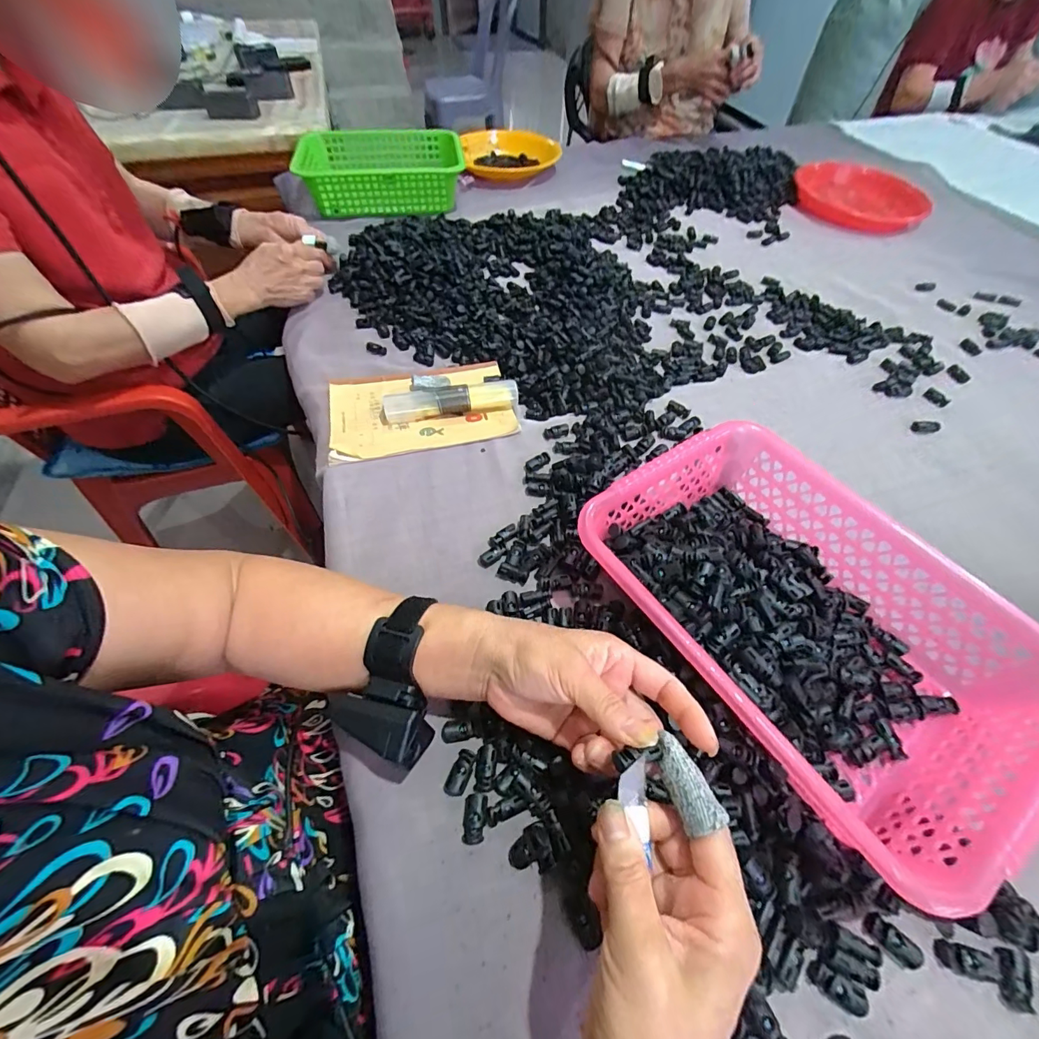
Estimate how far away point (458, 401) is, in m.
0.521
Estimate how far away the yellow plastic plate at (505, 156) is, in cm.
100.3
